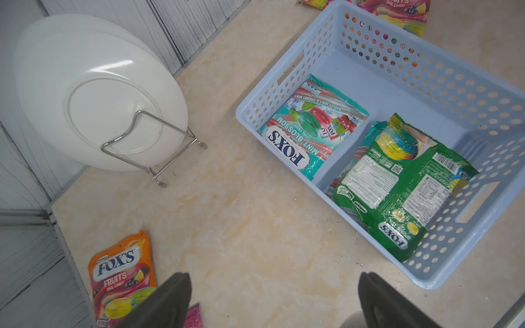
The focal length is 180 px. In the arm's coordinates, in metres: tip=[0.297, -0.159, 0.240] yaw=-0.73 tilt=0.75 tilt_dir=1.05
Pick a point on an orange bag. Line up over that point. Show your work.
Orange bag: pixel (121, 267)
Spot straight below the gripper: (295, 241)
Offset right in the picture: about -0.319 m
Offset up in the picture: about -0.044 m
Picture right, in the arm's axes = (cos(yaw), sin(yaw)) = (cos(-0.73), sin(-0.73)) = (0.745, -0.667)
Picture up, in the arm's axes = (-sin(yaw), cos(yaw)) = (0.667, 0.745)
Move = offset right * picture right + offset up * picture up = -0.319 * (0.745, -0.667) + (-0.044) * (0.667, 0.745) = (-0.267, 0.180) m
Target = tip + move = (0.297, -0.159) + (-0.267, 0.180) = (0.030, 0.021) m
Distance to move = sqrt((-0.267)^2 + 0.180^2) = 0.322 m
Lined up before moving (within 0.02 m)? 0.322 >= 0.02, so no
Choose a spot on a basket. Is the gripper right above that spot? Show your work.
Basket: pixel (383, 66)
Spot straight below the gripper: (295, 241)
Offset right in the picture: about 0.165 m
Offset up in the picture: about 0.273 m
Picture right, in the arm's axes = (cos(yaw), sin(yaw)) = (cos(-0.73), sin(-0.73)) = (0.745, -0.667)
Picture up, in the arm's axes = (-sin(yaw), cos(yaw)) = (0.667, 0.745)
Move = offset right * picture right + offset up * picture up = 0.165 * (0.745, -0.667) + 0.273 * (0.667, 0.745) = (0.305, 0.093) m
Target = tip + move = (0.297, -0.159) + (0.305, 0.093) = (0.602, -0.066) m
Distance to move = sqrt(0.305^2 + 0.093^2) = 0.319 m
Lined up (within 0.02 m)? 0.319 >= 0.02, so no
